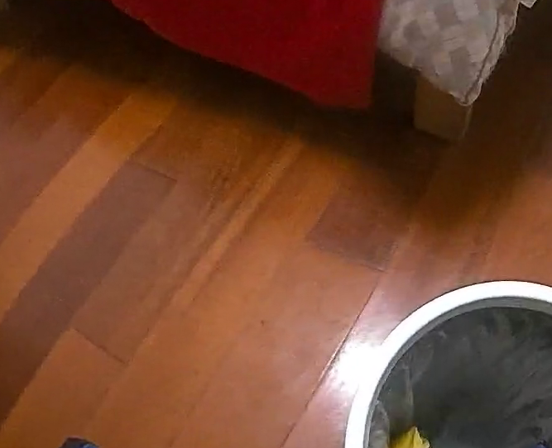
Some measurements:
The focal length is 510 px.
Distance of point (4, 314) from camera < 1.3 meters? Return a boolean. true
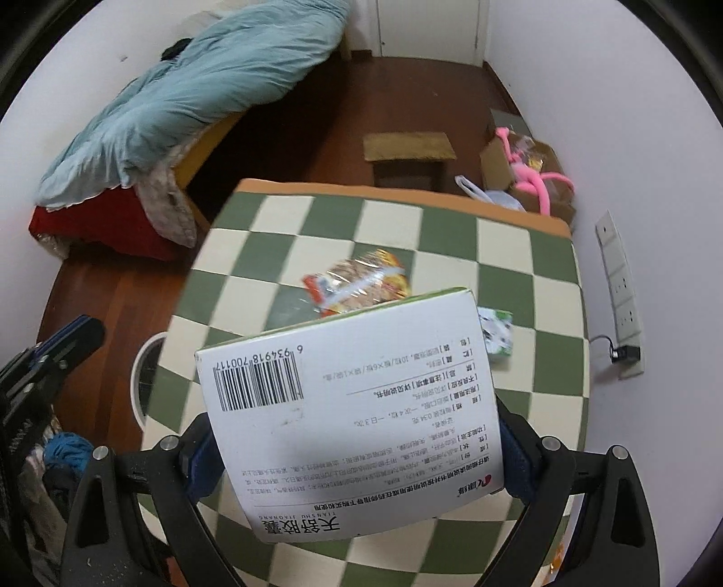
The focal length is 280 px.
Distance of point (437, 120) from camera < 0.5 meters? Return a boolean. false
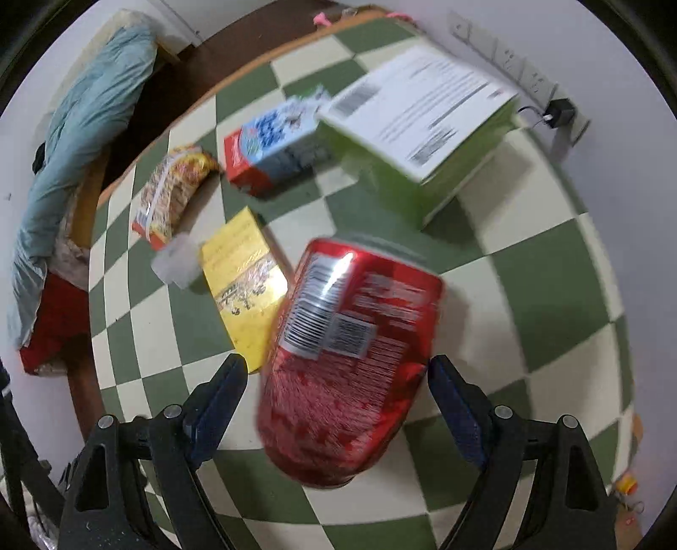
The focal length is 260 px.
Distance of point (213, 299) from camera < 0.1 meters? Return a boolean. false
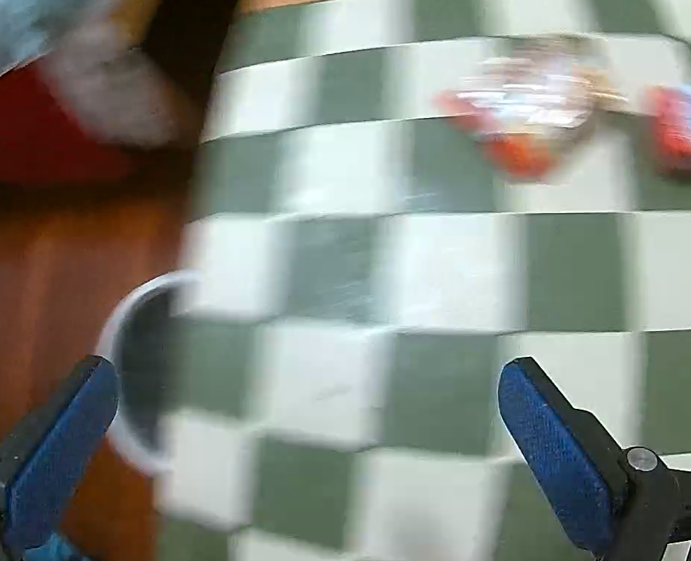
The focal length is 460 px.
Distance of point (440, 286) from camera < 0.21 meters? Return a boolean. false
